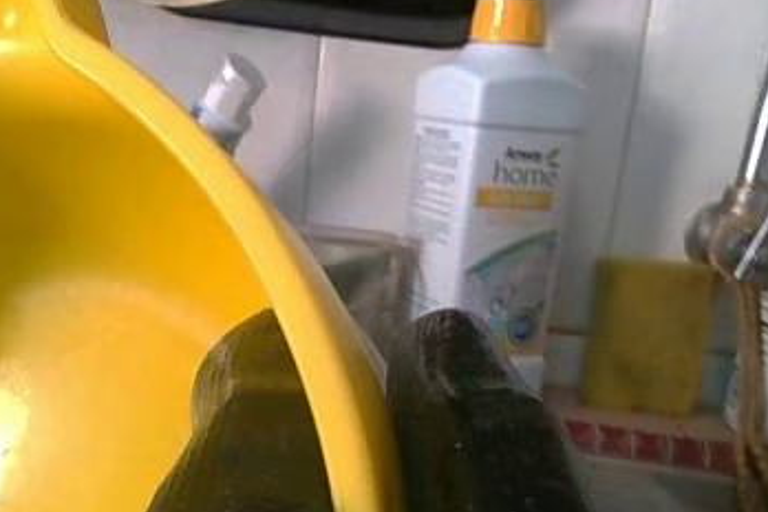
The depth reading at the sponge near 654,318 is 50.8 centimeters.
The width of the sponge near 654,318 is 6.4 centimeters.
